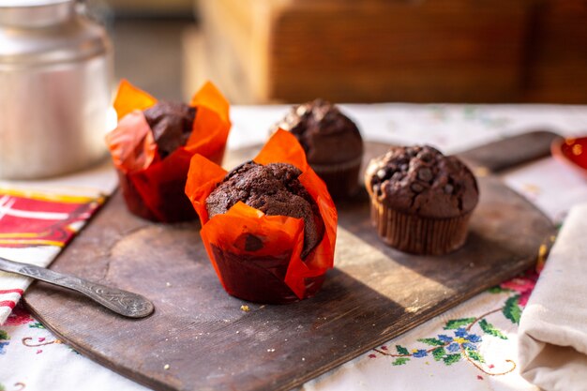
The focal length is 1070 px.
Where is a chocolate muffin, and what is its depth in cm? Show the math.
Position in the image: (167, 142)
Opposite edges: (158, 220), (173, 102)
Size in the image = √((173 - 158)² + (220 - 102)²) = 119 px
Physical size ≈ 7.3 cm
Distance from the camera = focal length × physical size / size in the image = 1070 × 7.3 / 119 = 65.6 cm
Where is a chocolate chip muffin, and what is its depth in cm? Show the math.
Position in the image: (269, 197)
Opposite edges: (223, 180), (323, 223)
Size in the image = √((323 - 223)² + (223 - 180)²) = 109 px
Physical size ≈ 5.9 cm
Distance from the camera = focal length × physical size / size in the image = 1070 × 5.9 / 109 = 57.9 cm
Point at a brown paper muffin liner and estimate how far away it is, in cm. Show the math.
Position in the image: (419, 231)
Opposite edges: (372, 222), (465, 238)
Size in the image = √((465 - 372)² + (238 - 222)²) = 94 px
Physical size ≈ 5.6 cm
Distance from the camera = focal length × physical size / size in the image = 1070 × 5.6 / 94 = 63.7 cm
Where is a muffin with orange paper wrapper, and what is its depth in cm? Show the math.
Position in the image: (266, 223)
Opposite edges: (242, 165), (296, 300)
Size in the image = √((296 - 242)² + (300 - 165)²) = 145 px
Physical size ≈ 7.8 cm
Distance from the camera = focal length × physical size / size in the image = 1070 × 7.8 / 145 = 57.6 cm
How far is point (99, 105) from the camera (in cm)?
73.0
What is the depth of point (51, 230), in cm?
63.5
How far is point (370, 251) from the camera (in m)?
0.635
